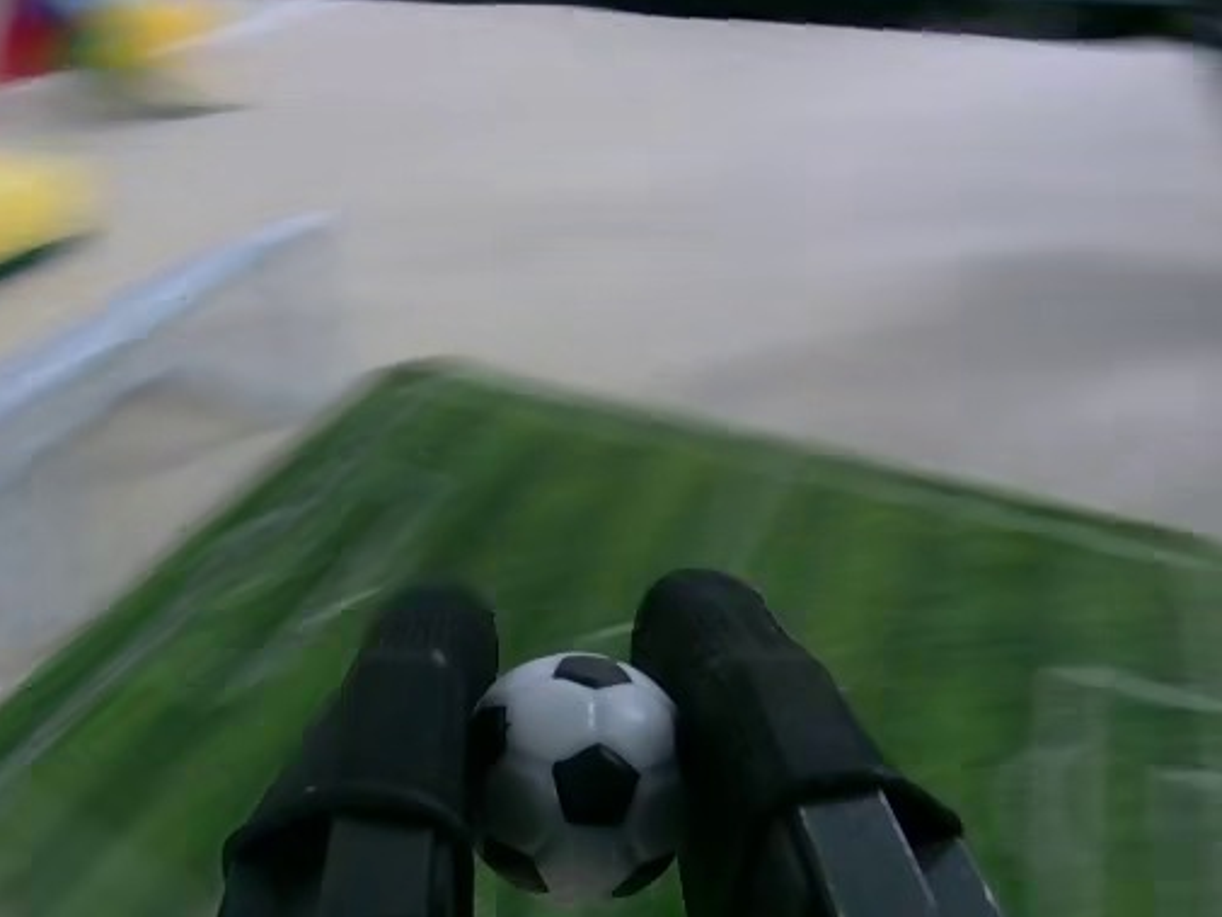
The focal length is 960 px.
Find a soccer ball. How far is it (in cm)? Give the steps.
Location: (574, 775)
Opposite edges: (568, 653), (582, 897)
Span in the image = sqrt((582 - 568)**2 + (897 - 653)**2) = 244 px
True span ~ 2.1 cm
Distance from the camera = focal length * true span / span in the image = 960 * 2.1 / 244 = 8.3 cm
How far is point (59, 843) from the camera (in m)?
0.175
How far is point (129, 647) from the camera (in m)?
0.217
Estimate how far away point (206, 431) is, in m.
0.288
